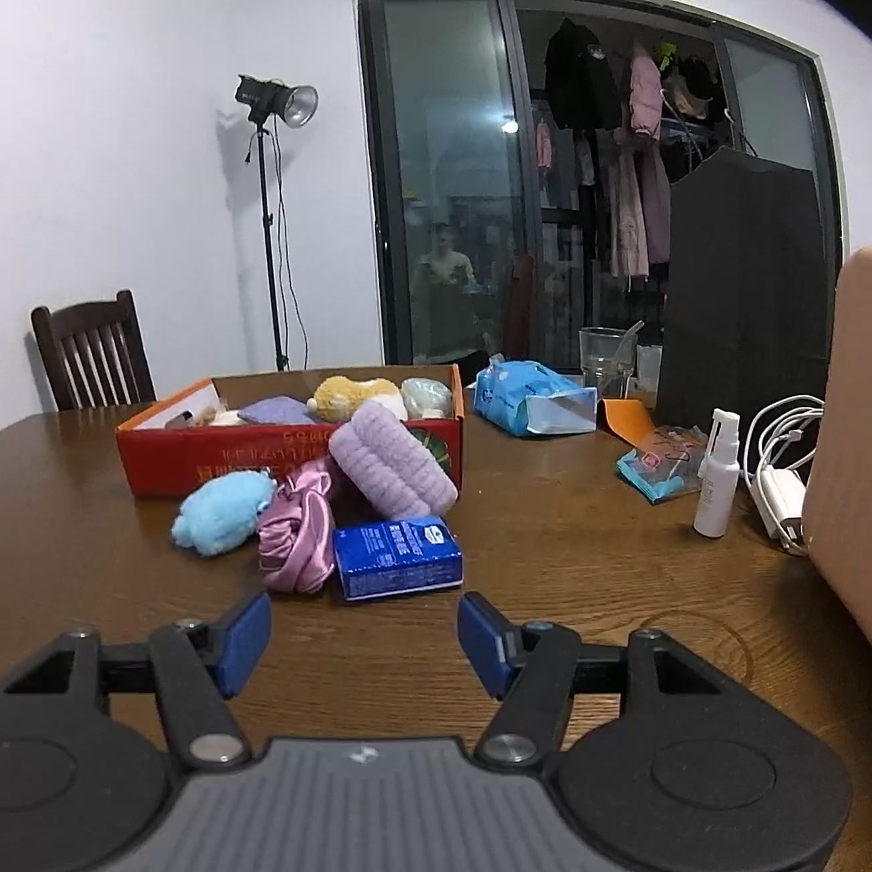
Would it be incorrect to say the blue wipes pack near [532, 396] sits farther from the lens than the light blue plush near [224, 510]? No
In normalised coordinates running from -1 at the right edge to +1 at the left edge, is the white spray bottle near [717, 477]'s horizontal coordinate positive or negative? Negative
Which side of the image centre is crowded by the black bag near [747, 296], right or left? Right
If this photo were cropped to just its right half, would most of the black bag near [747, 296] survive the crop? Yes
If I want to set a napkin beside the blue wipes pack near [532, 396] on the side away from the blue tissue pack near [398, 557], which side of the blue wipes pack near [532, 396] is that in the image, right or left? Right
